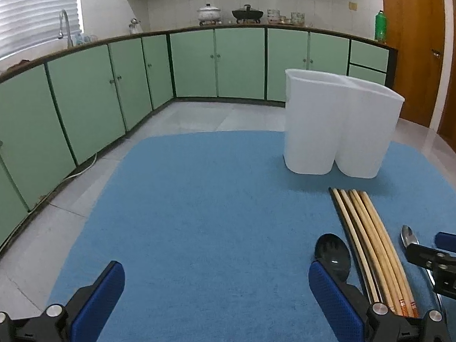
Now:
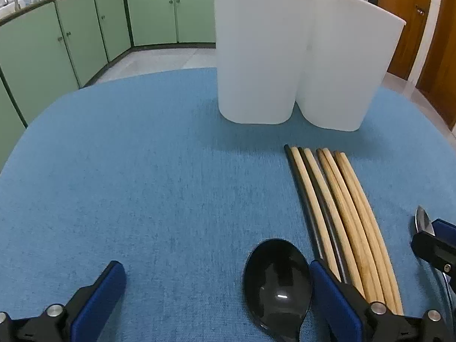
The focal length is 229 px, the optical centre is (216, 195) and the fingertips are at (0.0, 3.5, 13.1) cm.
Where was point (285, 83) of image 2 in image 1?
[329, 148]
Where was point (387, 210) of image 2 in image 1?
[394, 228]
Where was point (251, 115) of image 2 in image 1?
[308, 168]
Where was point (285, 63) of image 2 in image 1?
[329, 134]
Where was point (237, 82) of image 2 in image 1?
[300, 146]
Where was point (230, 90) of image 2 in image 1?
[295, 151]
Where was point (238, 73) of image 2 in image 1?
[301, 140]
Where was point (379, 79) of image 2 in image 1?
[387, 141]
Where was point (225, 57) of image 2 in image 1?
[293, 129]
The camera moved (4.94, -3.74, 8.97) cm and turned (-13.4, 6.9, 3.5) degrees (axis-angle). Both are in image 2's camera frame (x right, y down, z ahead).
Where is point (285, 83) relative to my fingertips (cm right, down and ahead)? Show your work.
Match in image 1: (329, 148)
Lens distortion: too large to triangulate
Depth ~ 15.5 cm
Right of the camera ~ 5.3 cm
Down from the camera ~ -8.6 cm
Offset = (right, down, depth) - fingertips = (5.3, -8.6, 15.5) - (0.0, 3.5, 13.1) = (5.3, -12.1, 2.4) cm
Between the fingers? no
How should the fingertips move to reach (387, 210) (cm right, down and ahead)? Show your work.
Match in image 1: (394, 228)
Lens distortion: too large to triangulate
Depth ~ 13.7 cm
Right of the camera ~ 12.9 cm
Down from the camera ~ 1.1 cm
Offset = (right, down, depth) - fingertips = (12.9, 1.1, 13.7) - (0.0, 3.5, 13.1) = (12.9, -2.4, 0.6) cm
Between the fingers? no
